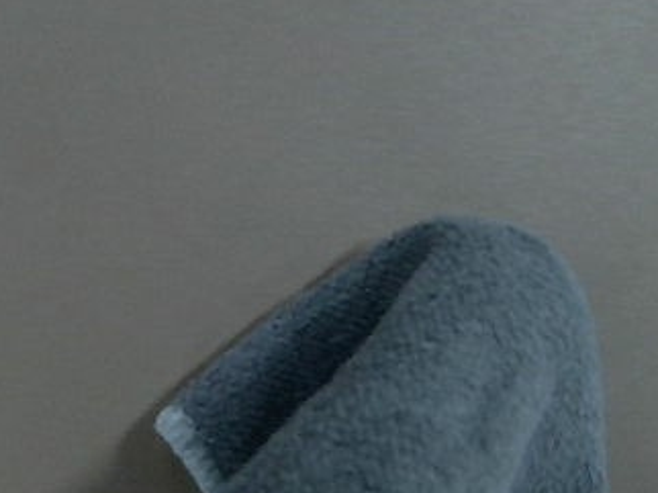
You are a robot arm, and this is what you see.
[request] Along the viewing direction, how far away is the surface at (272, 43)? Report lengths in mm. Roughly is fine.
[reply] 193 mm.
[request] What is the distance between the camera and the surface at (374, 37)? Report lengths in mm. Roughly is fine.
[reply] 198 mm.
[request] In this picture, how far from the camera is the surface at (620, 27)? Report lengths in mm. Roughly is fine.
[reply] 209 mm.
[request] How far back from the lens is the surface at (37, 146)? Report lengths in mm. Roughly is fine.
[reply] 182 mm.
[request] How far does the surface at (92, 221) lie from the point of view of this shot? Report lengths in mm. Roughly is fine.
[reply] 184 mm.
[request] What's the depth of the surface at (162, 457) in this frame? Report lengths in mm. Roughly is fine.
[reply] 186 mm.
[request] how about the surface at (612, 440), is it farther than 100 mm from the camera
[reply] Yes.
